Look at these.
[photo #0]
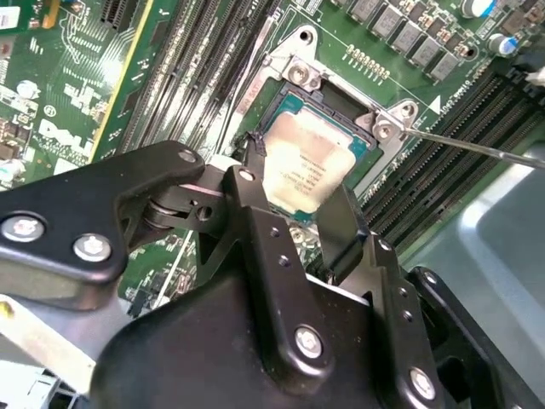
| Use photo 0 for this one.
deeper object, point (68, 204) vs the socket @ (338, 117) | the socket @ (338, 117) |
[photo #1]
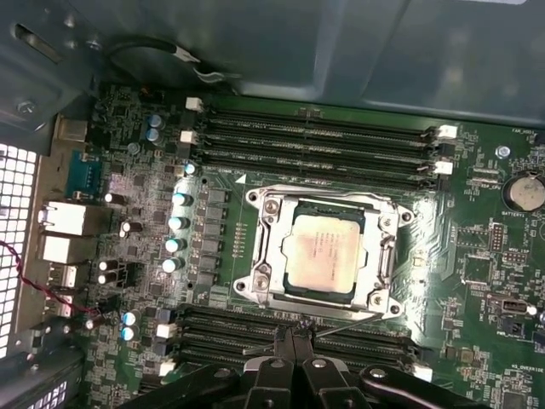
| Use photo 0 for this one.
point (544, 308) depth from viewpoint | 12.8 cm |
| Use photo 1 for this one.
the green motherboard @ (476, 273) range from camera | 20.2 cm |
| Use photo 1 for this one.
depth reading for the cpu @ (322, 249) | 20.0 cm |
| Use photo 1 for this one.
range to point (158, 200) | 21.7 cm |
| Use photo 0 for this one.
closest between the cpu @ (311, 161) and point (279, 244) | point (279, 244) |
